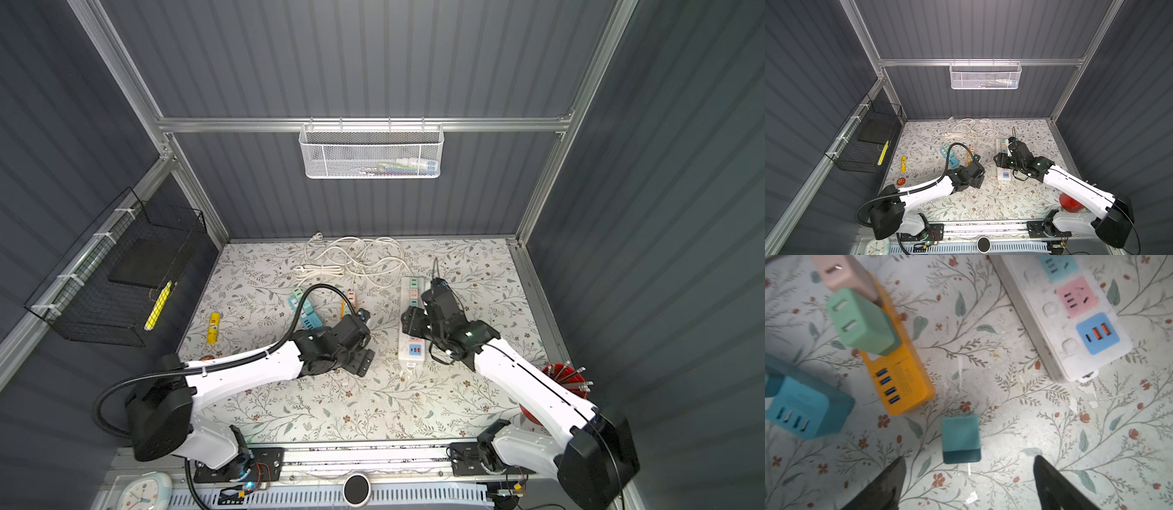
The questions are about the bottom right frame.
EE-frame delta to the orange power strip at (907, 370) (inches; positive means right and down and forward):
-3, -1, 3
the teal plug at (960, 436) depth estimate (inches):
6
